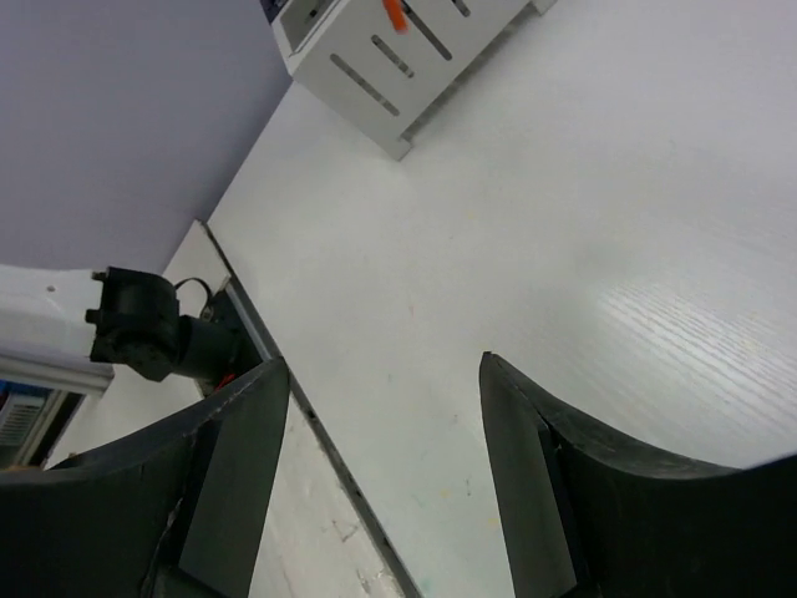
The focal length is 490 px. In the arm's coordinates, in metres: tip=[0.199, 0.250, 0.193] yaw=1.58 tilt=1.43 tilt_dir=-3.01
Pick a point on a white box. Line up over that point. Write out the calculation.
White box: at (374, 62)
Spot straight below the gripper: (596, 455)
Error right in the picture ≈ -0.075 m
Error up in the picture ≈ 0.291 m
Picture right, in the arm's axes = (cos(yaw), sin(yaw)) = (cos(1.58), sin(1.58)) = (-0.009, 1.000)
Picture up, in the arm's axes = (-sin(yaw), cos(yaw)) = (-1.000, -0.009)
Move = error right * picture right + error up * picture up = -0.075 * (-0.009, 1.000) + 0.291 * (-1.000, -0.009) = (-0.290, -0.078) m
New position = tip + move = (0.199, 0.250) + (-0.290, -0.078) = (-0.091, 0.172) m
Length of the move = sqrt((-0.290)^2 + (-0.078)^2) = 0.300 m
Lined up already (within 0.02 m)? 0.300 >= 0.02, so no
